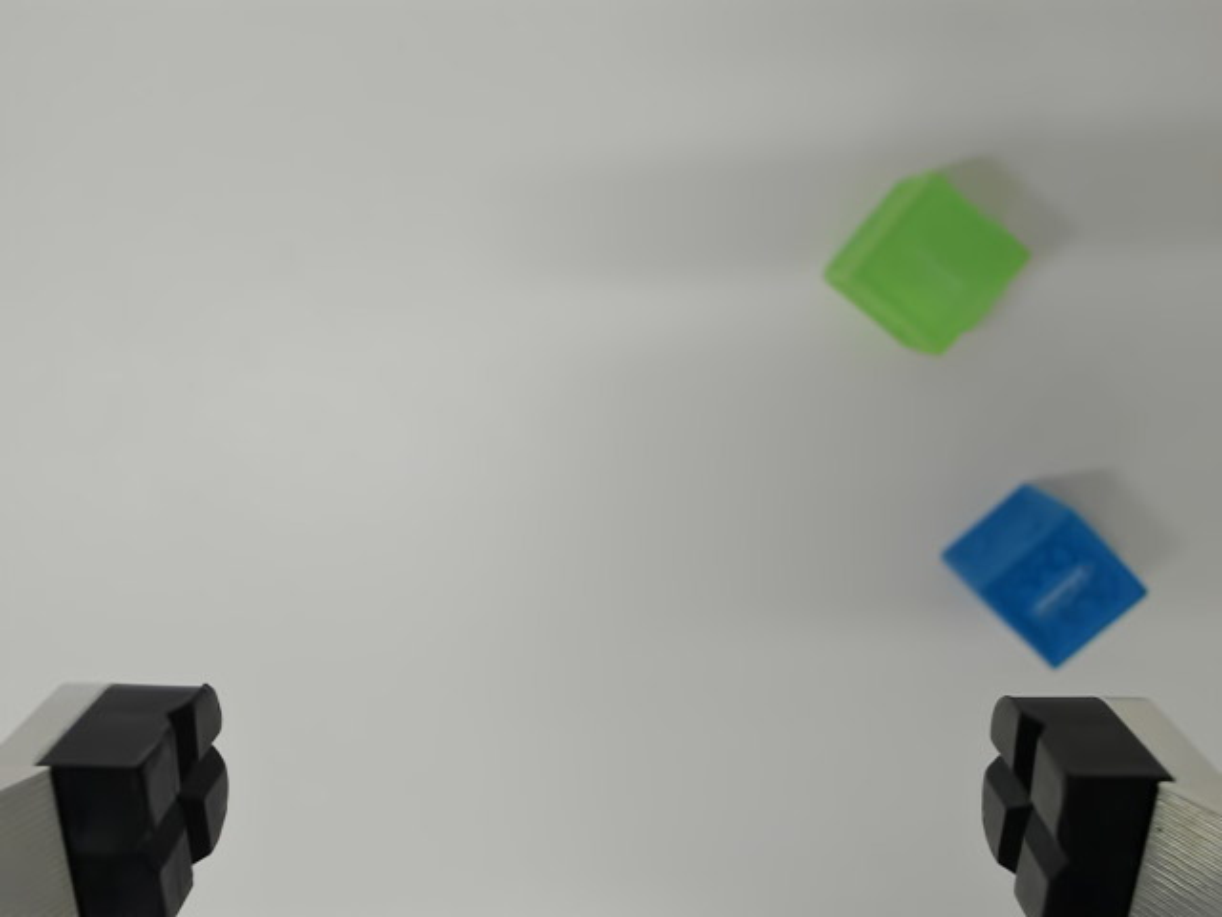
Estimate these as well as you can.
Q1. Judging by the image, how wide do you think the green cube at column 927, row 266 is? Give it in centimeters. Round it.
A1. 6cm.

